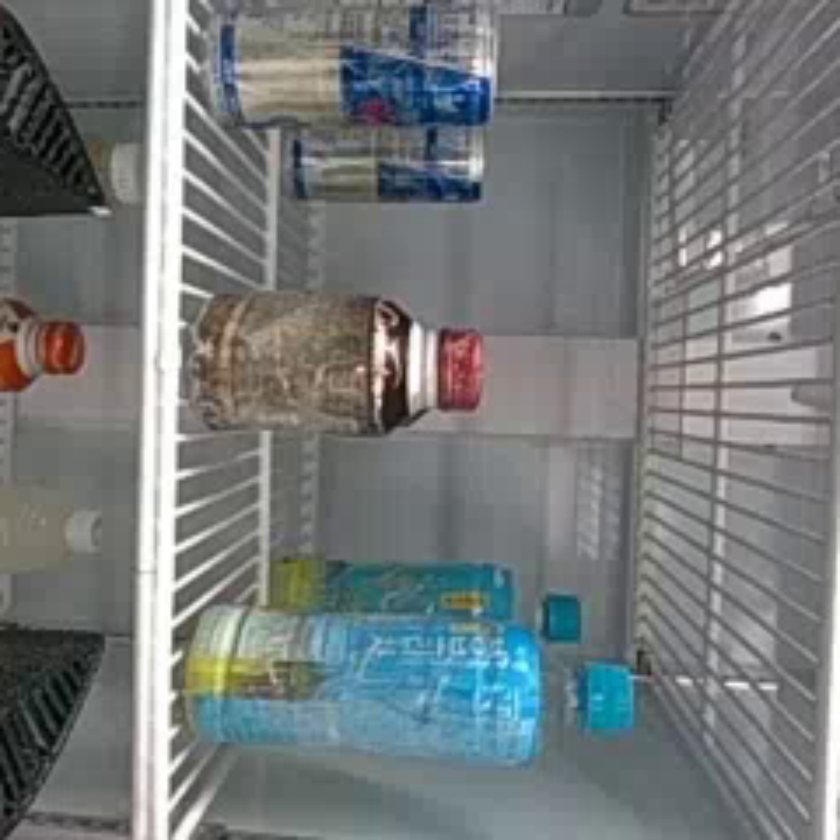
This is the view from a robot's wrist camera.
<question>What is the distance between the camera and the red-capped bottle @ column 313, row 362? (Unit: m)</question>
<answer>Approx. 0.328 m.</answer>
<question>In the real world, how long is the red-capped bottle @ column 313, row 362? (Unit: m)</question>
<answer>Approx. 0.127 m.</answer>
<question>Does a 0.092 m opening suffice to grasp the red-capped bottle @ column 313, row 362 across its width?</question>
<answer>Yes.</answer>
